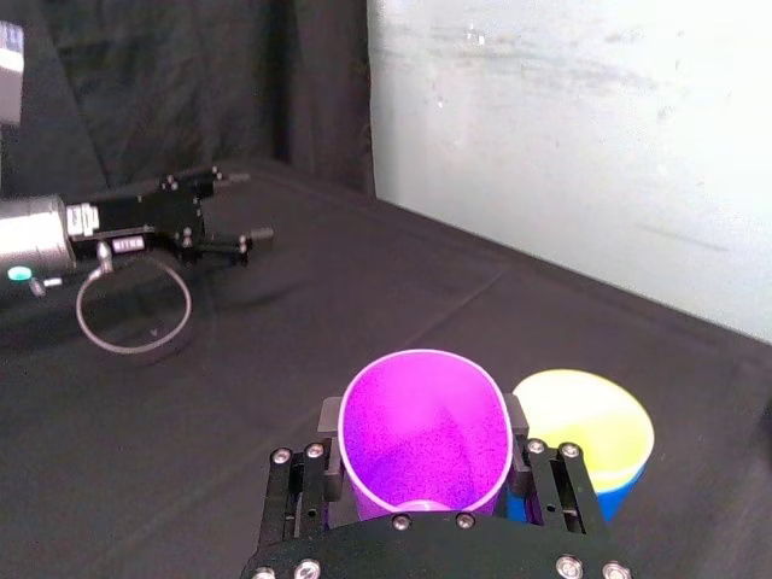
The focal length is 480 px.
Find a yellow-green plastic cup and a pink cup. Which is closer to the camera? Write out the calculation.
Yellow-green plastic cup: pixel (585, 421), depth: about 22.6 cm
Pink cup: pixel (422, 421), depth: about 18.9 cm
Comparison: 18.9 < 22.6
Closer: pink cup
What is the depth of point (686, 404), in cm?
34.6
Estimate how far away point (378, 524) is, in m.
0.12
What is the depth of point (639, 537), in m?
0.27
